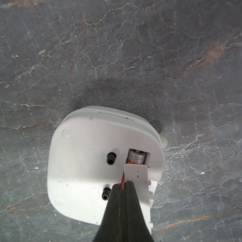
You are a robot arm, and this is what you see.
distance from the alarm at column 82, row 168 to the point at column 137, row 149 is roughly 4.3 cm
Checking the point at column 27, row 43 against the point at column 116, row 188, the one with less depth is the point at column 116, row 188.
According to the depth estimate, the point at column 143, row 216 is 6.9 cm from the camera.
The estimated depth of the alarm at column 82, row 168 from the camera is 10.3 cm.
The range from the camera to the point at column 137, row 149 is 9.9 cm.
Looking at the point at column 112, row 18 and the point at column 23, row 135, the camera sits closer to the point at column 112, row 18.
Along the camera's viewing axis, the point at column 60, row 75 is 12.5 cm out.
